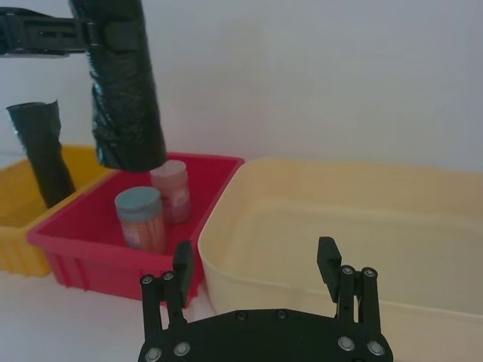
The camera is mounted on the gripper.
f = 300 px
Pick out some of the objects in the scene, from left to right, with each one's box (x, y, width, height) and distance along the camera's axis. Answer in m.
yellow plastic bin: [0, 146, 112, 131], 0.471 m
red plastic bin: [28, 154, 216, 145], 0.283 m
small jar: [115, 186, 51, 67], 0.322 m
small jar: [151, 160, 40, 64], 0.391 m
beige plastic bin: [199, 158, 284, 204], 0.409 m

